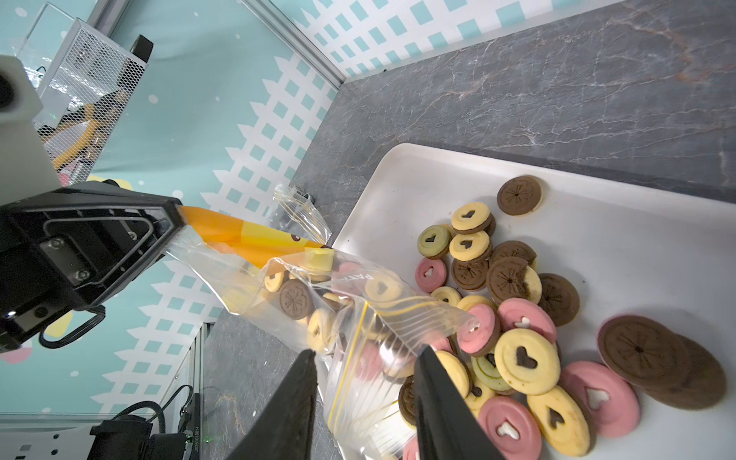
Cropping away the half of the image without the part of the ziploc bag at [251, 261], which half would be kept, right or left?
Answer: left
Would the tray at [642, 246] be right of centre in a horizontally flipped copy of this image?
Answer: no
